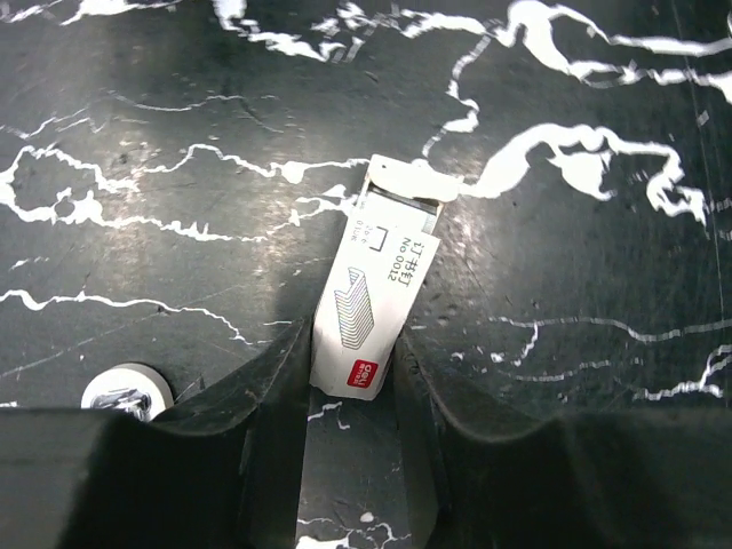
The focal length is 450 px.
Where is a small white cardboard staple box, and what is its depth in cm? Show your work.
Pixel: (384, 256)
Endpoints: (330, 393), (418, 166)
Size in pixels = √((418 - 330)² + (393 - 166)²) = 243 px
Actual size ≈ 7.7 cm
Distance from the camera = focal length · actual size / size in pixels = 450 · 7.7 / 243 = 14.3 cm
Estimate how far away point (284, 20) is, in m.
0.143
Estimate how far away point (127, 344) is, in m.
0.151
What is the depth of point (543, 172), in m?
0.150
